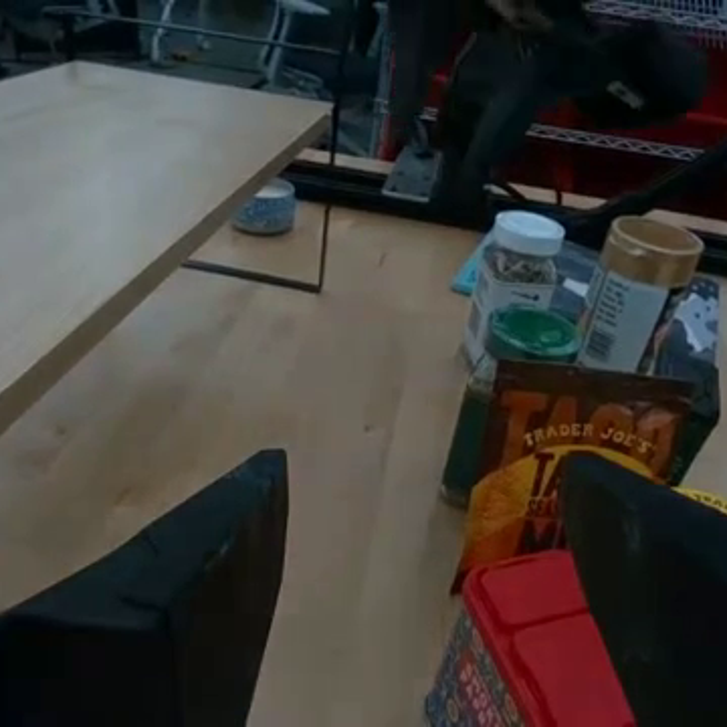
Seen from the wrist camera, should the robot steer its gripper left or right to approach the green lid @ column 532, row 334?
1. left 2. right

2

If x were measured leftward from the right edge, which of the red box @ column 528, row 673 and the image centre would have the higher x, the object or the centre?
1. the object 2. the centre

2

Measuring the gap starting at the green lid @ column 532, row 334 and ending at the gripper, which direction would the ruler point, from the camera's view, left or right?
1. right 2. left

2

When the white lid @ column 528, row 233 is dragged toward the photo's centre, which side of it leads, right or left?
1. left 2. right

1

